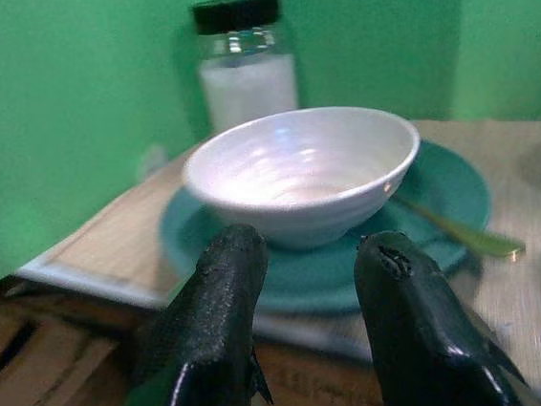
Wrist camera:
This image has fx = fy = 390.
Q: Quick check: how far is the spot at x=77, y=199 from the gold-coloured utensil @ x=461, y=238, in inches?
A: about 12.2 inches
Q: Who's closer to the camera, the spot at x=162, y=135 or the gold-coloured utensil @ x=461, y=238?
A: the gold-coloured utensil @ x=461, y=238
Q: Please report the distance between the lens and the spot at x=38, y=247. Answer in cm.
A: about 32.8 centimetres
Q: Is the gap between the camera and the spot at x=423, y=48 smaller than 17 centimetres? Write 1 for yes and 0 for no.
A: 0
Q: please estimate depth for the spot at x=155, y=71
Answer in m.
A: about 0.405 metres
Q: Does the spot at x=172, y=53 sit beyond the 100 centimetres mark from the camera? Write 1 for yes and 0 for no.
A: 0
